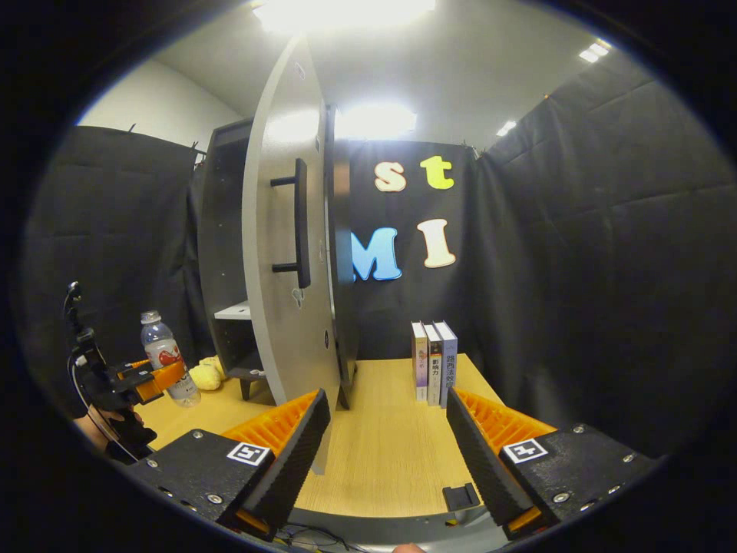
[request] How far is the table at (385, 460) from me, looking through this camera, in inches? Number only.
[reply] 14.2
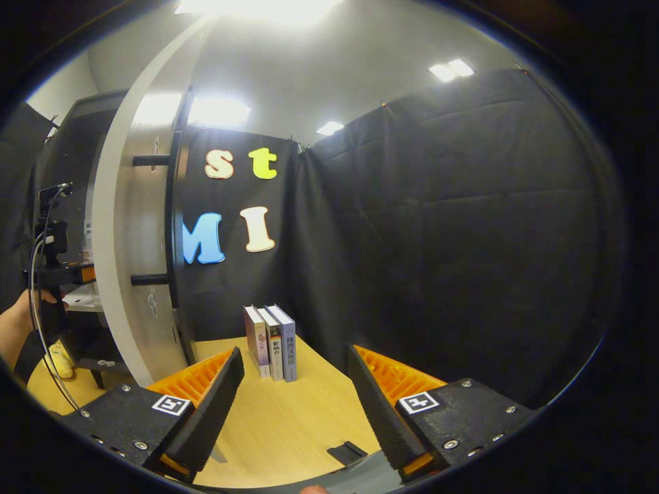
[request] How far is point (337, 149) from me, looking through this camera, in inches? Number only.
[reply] 42.0
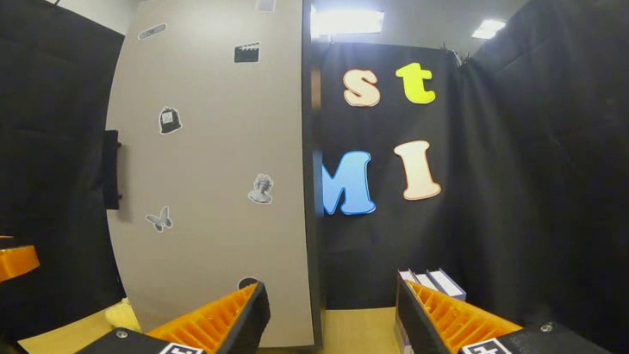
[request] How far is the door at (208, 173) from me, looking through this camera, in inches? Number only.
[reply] 15.8
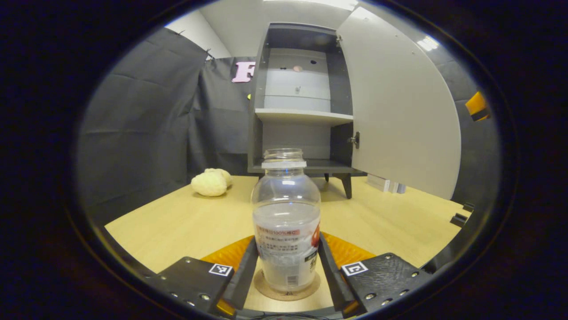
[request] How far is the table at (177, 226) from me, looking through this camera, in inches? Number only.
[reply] 9.9
